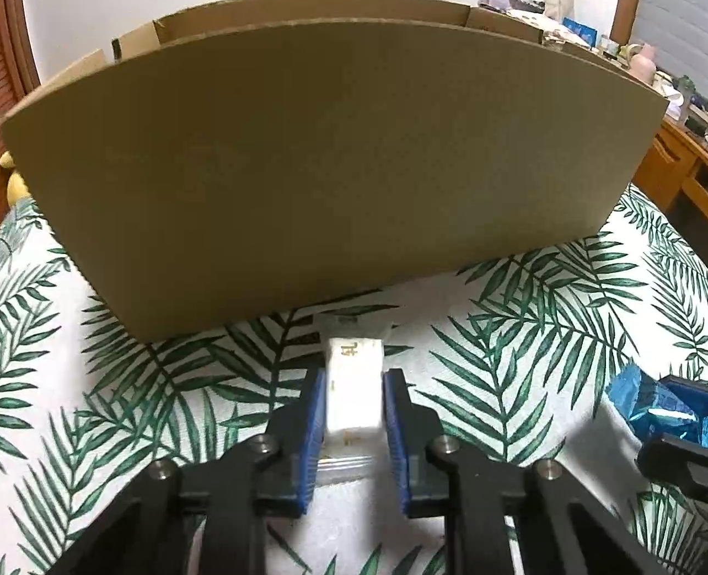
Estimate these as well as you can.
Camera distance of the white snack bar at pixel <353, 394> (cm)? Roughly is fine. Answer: 12 cm.
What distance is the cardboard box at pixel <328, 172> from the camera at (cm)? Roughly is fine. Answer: 10 cm.
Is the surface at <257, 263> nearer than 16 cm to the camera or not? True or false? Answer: True.
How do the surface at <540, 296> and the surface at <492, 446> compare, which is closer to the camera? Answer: The surface at <492, 446>.
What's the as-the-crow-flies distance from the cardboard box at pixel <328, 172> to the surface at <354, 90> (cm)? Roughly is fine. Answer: 3 cm.
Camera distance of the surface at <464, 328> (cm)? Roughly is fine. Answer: 16 cm.
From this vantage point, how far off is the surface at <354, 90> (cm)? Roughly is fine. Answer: 8 cm.
